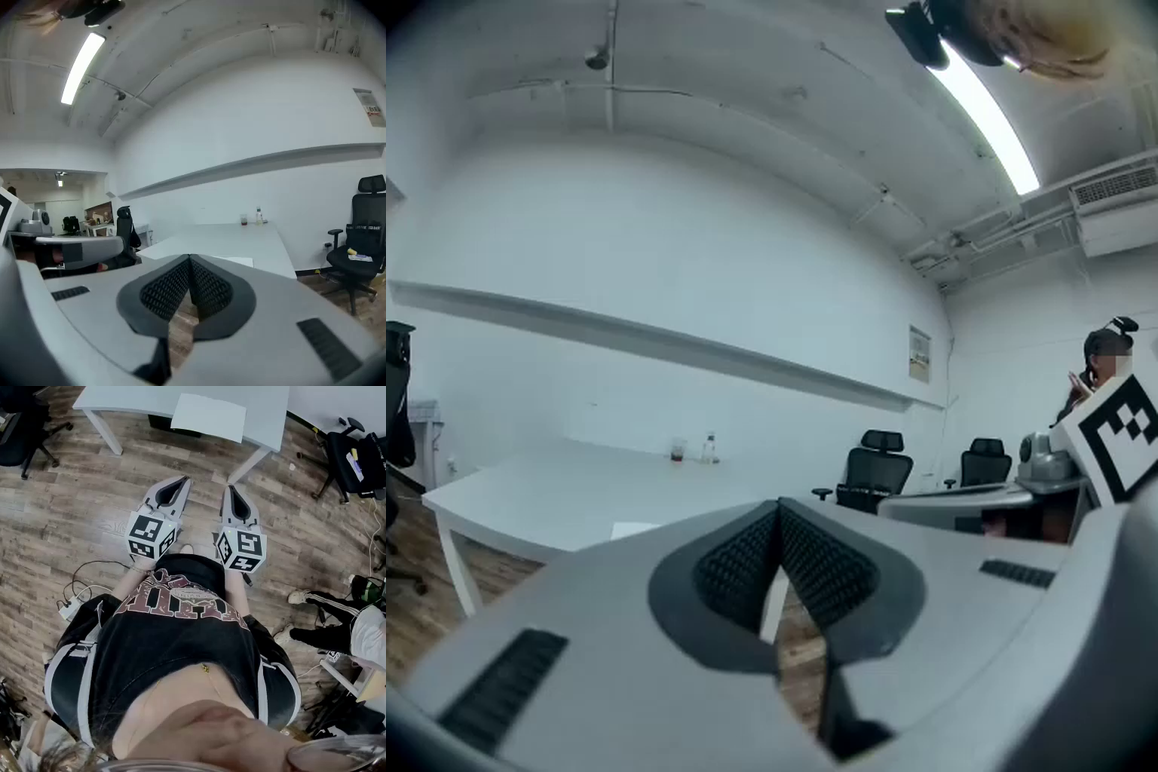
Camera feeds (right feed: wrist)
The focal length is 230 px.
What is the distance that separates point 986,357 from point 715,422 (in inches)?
117.35

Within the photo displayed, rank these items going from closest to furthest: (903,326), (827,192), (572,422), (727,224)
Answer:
1. (572,422)
2. (727,224)
3. (827,192)
4. (903,326)

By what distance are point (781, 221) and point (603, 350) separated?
1.57 meters

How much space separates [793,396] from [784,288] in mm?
787

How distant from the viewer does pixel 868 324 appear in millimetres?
1862

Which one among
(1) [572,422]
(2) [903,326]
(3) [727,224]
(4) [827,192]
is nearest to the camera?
(1) [572,422]

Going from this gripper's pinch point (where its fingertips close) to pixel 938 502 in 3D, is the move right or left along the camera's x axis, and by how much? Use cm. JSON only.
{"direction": "right", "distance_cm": 8.6}

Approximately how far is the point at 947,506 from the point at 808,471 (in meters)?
1.71

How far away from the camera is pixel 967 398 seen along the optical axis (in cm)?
218.7

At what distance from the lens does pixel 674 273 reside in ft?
4.06

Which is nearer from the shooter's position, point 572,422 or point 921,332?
point 572,422

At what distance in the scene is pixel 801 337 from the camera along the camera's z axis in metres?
1.57

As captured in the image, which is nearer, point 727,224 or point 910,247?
point 727,224

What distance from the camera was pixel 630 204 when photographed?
1115 millimetres

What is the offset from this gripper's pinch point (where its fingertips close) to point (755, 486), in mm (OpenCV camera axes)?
(-123, 643, 1398)

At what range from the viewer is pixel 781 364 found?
62.83 inches

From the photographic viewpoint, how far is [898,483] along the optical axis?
153.1 centimetres

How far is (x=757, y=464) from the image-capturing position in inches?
59.92

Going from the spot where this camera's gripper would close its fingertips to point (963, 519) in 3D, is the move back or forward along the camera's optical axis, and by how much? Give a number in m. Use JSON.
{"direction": "back", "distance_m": 0.018}

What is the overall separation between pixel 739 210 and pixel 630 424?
1.64 metres

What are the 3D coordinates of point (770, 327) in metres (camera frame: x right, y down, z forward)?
(-0.006, -0.384, 1.480)

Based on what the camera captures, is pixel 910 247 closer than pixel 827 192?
No

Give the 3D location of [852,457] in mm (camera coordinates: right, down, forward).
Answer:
(682, 609, 1822)

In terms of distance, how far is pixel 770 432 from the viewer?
1.58 metres

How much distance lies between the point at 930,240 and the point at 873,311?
111.9 cm

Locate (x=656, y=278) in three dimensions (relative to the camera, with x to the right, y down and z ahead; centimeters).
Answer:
(-67.7, -63.2, 119.1)

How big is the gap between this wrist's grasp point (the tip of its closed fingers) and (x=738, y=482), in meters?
1.04
